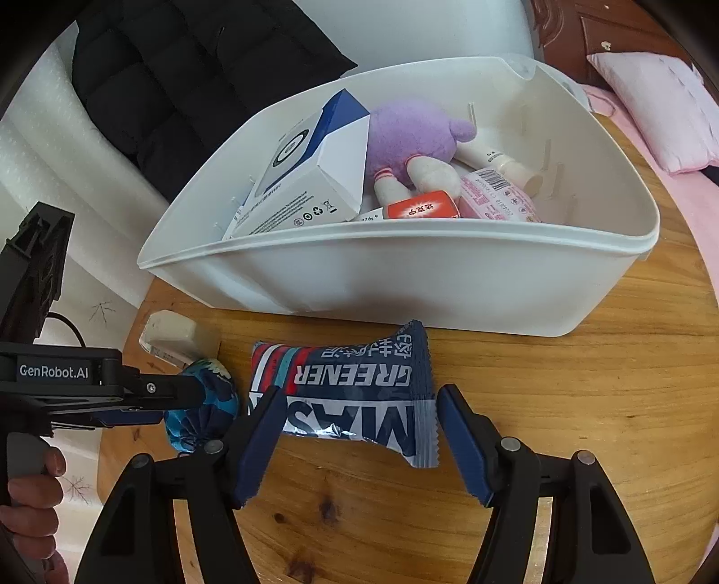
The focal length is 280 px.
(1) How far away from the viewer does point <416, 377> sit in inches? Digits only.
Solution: 4.0
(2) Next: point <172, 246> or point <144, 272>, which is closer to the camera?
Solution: point <172, 246>
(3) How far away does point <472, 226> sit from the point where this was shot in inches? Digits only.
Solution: 2.6
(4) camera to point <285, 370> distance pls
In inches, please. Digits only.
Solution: 5.1
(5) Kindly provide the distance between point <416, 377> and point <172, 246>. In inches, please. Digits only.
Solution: 8.8
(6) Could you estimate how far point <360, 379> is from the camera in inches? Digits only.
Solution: 4.3
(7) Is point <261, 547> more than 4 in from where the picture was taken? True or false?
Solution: true
